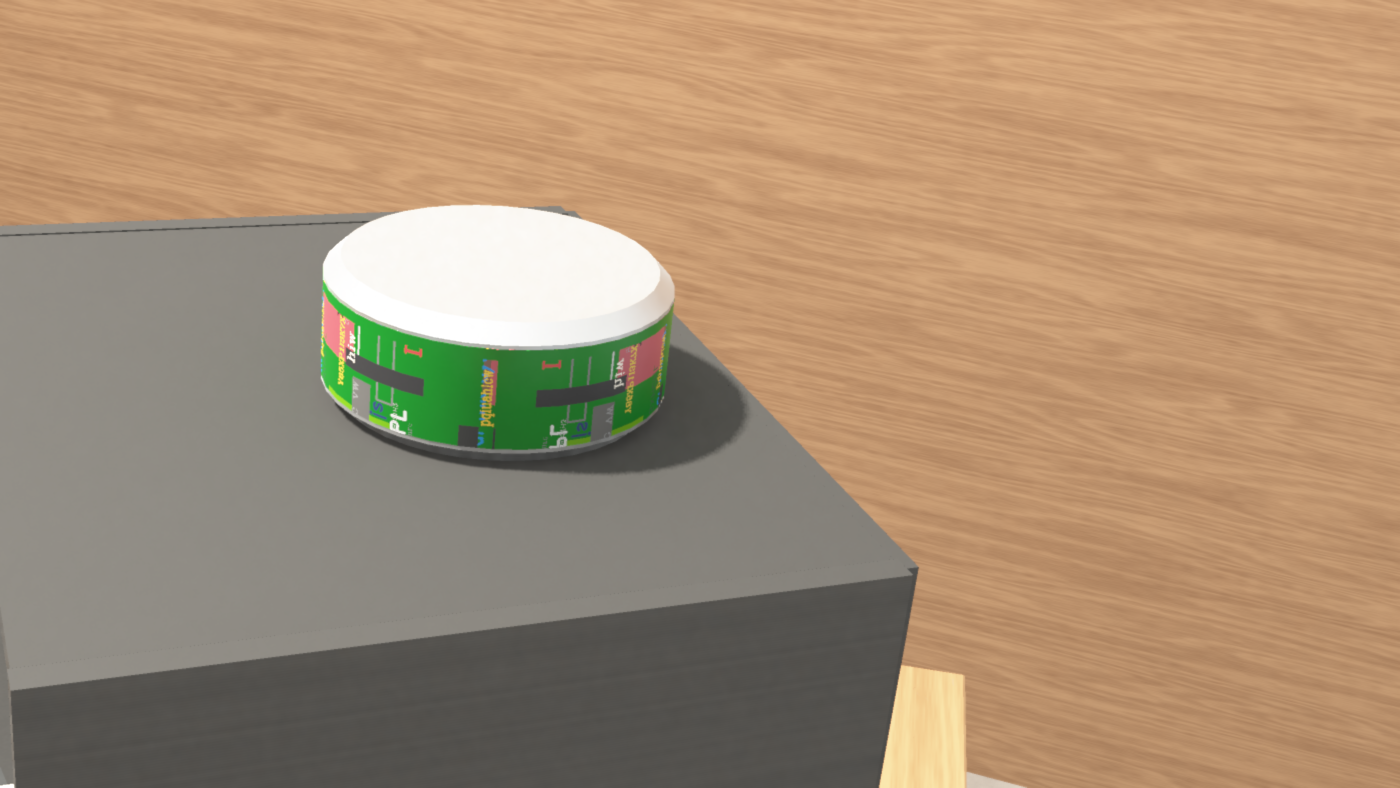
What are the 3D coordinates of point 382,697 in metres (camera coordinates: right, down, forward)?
(-0.062, 0.059, 0.364)

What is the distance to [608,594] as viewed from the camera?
1.259ft

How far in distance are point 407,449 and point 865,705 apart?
12.0 cm

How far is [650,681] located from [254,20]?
2.266m

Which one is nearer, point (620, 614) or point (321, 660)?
point (321, 660)

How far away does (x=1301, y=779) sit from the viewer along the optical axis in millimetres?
2471

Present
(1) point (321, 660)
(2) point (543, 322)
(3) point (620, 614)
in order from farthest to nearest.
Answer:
(2) point (543, 322) → (3) point (620, 614) → (1) point (321, 660)

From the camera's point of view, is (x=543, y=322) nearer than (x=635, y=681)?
No

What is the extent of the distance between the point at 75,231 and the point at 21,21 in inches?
89.30

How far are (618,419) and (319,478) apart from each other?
0.071 m

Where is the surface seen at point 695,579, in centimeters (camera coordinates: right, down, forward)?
(-0.1, 3.9, 39.4)

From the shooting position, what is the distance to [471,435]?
16.77 inches

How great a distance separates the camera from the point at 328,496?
41.0cm

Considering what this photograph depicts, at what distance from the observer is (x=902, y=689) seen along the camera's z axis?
1.449 metres

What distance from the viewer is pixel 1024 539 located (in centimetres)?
245.8

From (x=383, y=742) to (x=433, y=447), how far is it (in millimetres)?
83

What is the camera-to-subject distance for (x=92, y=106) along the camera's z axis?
8.631 ft

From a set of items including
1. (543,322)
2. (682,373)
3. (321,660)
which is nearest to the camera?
(321,660)

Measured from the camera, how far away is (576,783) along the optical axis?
1.289ft

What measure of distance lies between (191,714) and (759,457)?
155mm

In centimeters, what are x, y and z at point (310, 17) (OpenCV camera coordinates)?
(-51.6, -49.9, 247.9)

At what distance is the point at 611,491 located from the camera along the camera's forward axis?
426 mm
